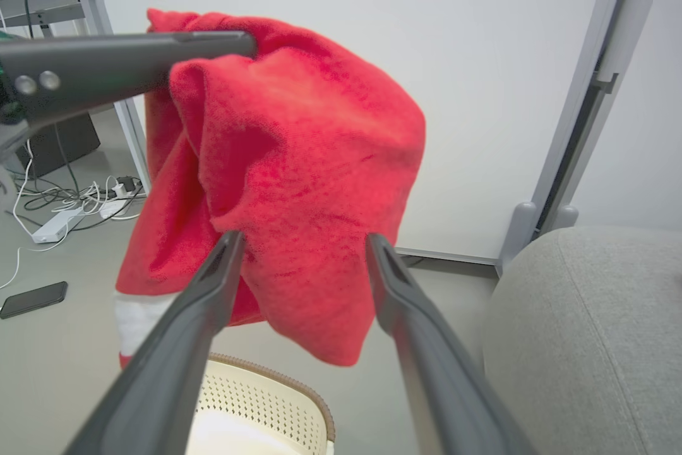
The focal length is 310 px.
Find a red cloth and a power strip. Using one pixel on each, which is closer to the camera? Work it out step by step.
Red cloth: at (285, 131), depth: about 9.4 cm
Power strip: at (49, 234), depth: about 106.4 cm
Depths: 9.4 < 106.4
Answer: red cloth
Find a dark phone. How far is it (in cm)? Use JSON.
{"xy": [47, 296], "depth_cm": 82.6}
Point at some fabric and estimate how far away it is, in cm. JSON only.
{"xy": [600, 326], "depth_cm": 27.4}
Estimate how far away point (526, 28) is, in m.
0.487
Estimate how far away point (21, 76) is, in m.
0.077
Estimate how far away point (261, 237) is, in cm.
10.2
